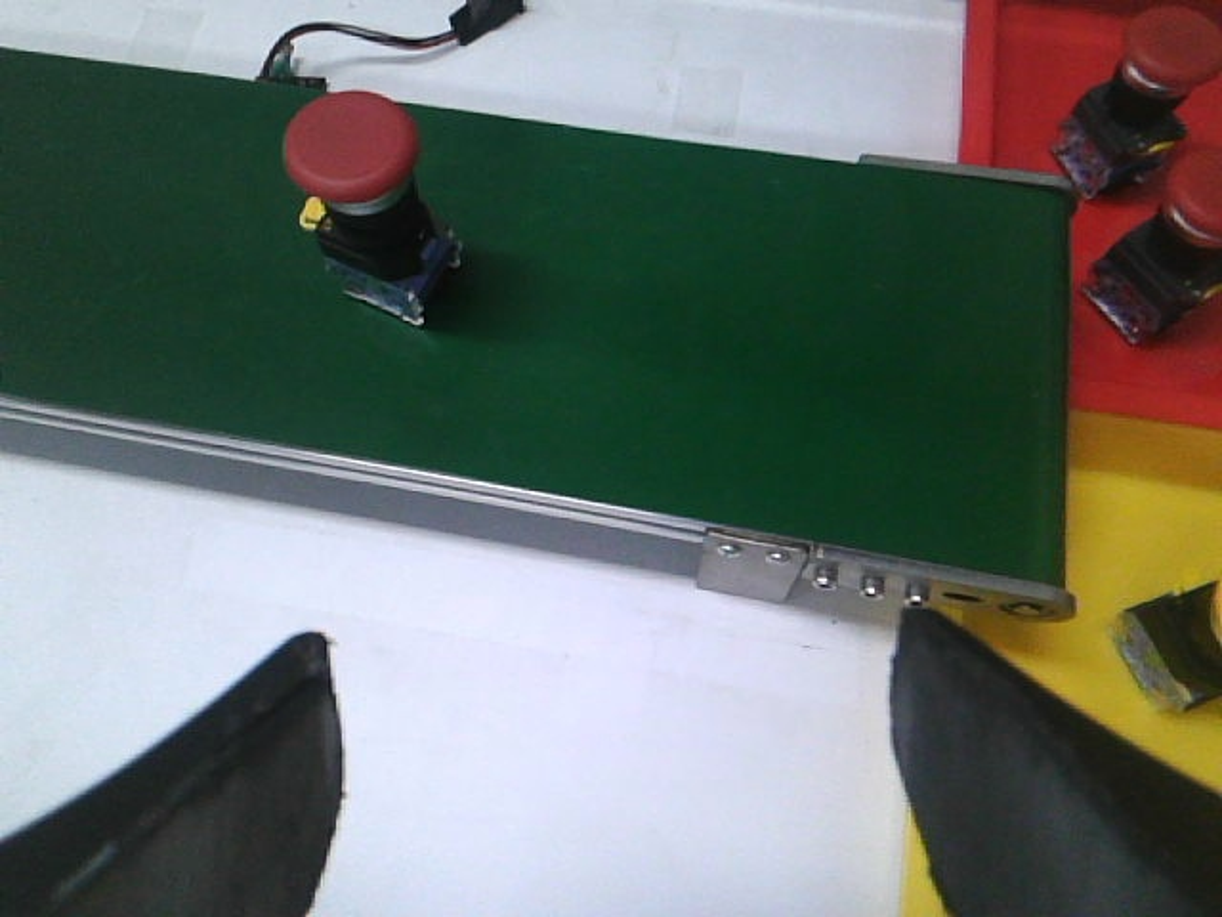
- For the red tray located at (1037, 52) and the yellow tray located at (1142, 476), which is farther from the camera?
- The red tray, by depth.
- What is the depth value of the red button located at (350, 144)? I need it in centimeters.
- Around 27.3 cm.
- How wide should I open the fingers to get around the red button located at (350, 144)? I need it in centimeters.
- Probably around 3.8 cm.
